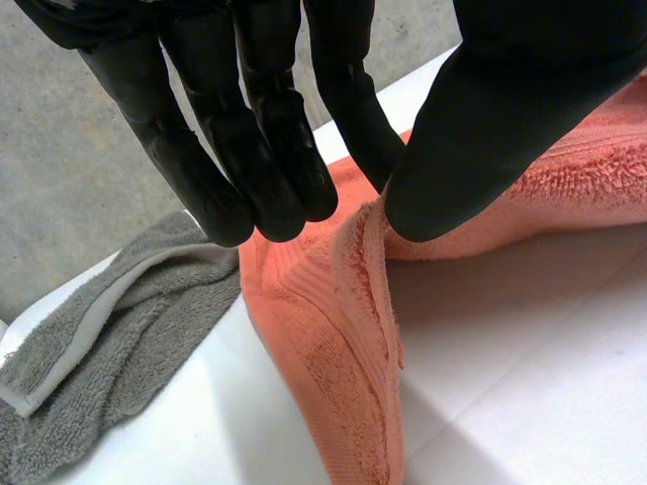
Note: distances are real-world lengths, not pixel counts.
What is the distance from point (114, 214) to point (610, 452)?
619 millimetres

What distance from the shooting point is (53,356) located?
262 mm

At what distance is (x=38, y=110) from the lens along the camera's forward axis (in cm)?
50.7

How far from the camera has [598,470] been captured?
0.462ft

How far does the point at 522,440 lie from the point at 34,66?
0.631 metres

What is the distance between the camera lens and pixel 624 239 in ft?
0.698

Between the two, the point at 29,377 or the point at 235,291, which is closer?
the point at 29,377

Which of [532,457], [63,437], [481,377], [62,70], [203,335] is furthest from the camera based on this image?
[62,70]

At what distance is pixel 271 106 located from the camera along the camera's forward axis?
12.9 cm

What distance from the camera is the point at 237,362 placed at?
0.882 ft

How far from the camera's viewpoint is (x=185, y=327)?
297 millimetres

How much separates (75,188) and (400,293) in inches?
20.14

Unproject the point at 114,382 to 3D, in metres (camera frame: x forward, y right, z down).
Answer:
(0.264, -0.141, 0.092)

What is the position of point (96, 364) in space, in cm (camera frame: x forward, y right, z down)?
(26.2, -15.1, 7.9)

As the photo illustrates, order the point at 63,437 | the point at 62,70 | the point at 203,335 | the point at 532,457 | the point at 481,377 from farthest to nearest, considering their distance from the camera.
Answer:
the point at 62,70, the point at 203,335, the point at 63,437, the point at 481,377, the point at 532,457

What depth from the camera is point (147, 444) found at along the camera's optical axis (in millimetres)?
242

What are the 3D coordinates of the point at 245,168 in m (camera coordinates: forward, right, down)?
(0.117, -0.023, -0.023)

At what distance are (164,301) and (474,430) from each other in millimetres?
231

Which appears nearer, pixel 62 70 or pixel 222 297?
pixel 222 297

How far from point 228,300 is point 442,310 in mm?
173

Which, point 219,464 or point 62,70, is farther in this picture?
point 62,70

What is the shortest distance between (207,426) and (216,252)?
14.0cm

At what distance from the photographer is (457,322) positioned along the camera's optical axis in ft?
0.704
